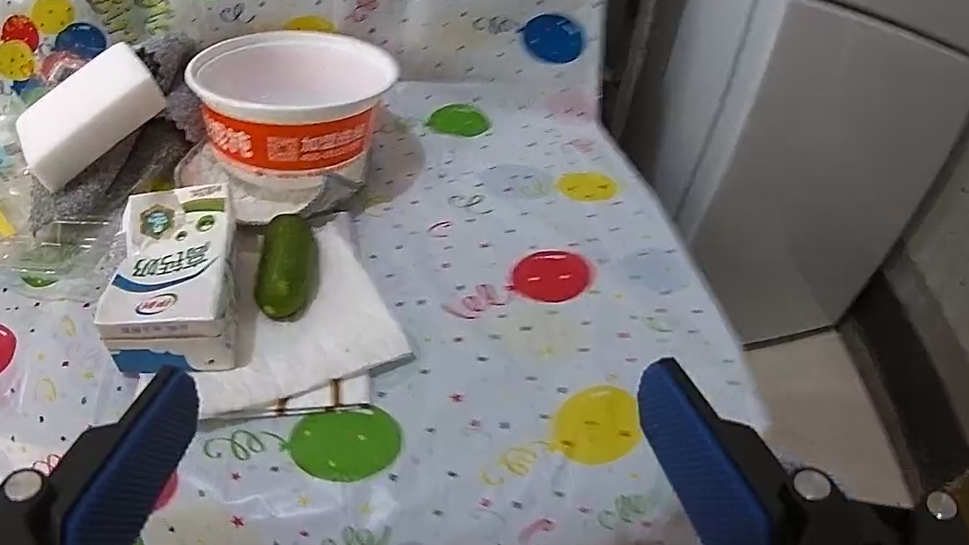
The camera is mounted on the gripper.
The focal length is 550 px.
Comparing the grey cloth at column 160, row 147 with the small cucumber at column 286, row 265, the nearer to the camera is the small cucumber.
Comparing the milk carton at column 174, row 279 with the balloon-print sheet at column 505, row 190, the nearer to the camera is the milk carton.
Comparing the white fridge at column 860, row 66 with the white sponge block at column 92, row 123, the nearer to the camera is the white sponge block.
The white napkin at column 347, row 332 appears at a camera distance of 28 centimeters.
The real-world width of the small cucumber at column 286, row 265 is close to 3 centimeters.
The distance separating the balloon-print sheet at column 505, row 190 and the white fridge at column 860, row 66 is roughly 45 centimeters.
